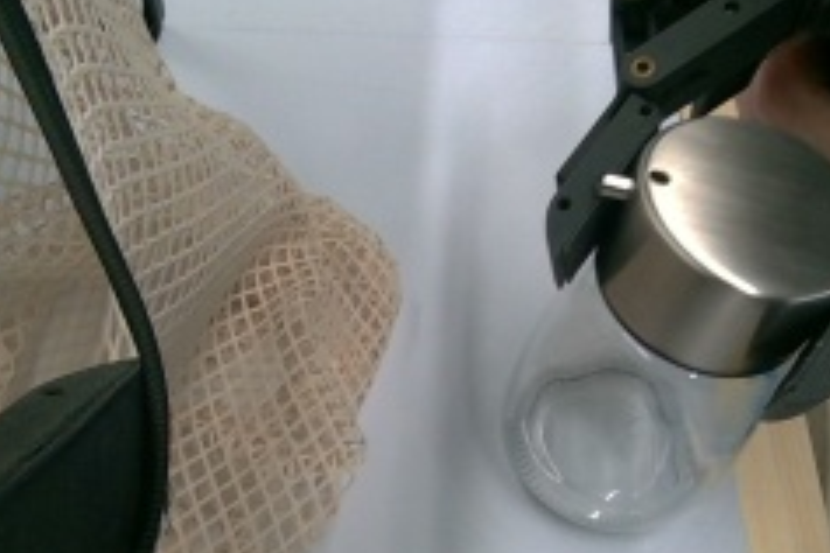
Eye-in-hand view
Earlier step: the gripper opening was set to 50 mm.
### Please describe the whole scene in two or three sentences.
A beige net-like item lies on the left of a white surface, with a black cable passing in front of it. On the right, black gripper fingers are positioned around a clear glass container topped with a silver metal lid. A strip of light wood is visible near the lower right corner.

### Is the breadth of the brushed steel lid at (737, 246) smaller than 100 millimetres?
Yep

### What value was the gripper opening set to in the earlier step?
50 mm

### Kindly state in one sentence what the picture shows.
The picture shows a black gripper at a metal-topped glass container, with a beige mesh item to its left on a white surface.

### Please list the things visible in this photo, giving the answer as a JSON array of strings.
["beige mesh bag", "clear glass container with a metal lid", "black gripper parts", "black cable", "white surface", "light wooden edge"]

